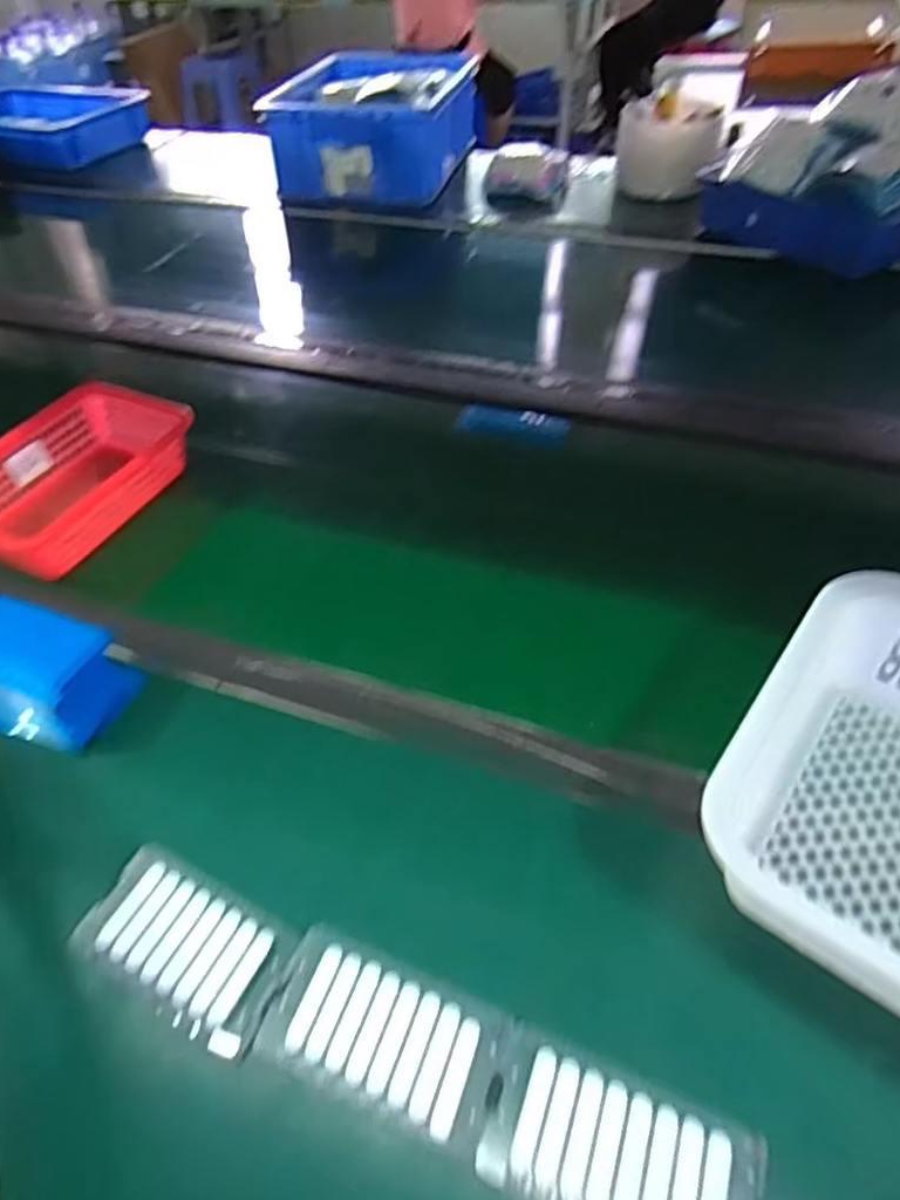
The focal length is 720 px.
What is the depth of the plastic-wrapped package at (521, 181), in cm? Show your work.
Endpoints: (483, 178), (569, 178)
Actual size ≈ 15.2 cm
Size in pixels = 569 − 483 = 86 px
Depth = focal length × actual size / size in pixels = 720 × 15.2 / 86 = 127.3 cm
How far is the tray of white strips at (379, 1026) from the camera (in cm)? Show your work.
Endpoints: (271, 1009), (484, 1116)
Actual size ≈ 12.5 cm
Size in pixels = √((484 − 271)² + (1116 − 1009)²) = 238 px
Depth = focal length × actual size / size in pixels = 720 × 12.5 / 238 = 37.8 cm
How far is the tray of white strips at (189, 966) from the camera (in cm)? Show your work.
Endpoints: (96, 904), (256, 1029)
Actual size ≈ 11.9 cm
Size in pixels = √((256 − 96)² + (1029 − 904)²) = 203 px
Depth = focal length × actual size / size in pixels = 720 × 11.9 / 203 = 42.2 cm
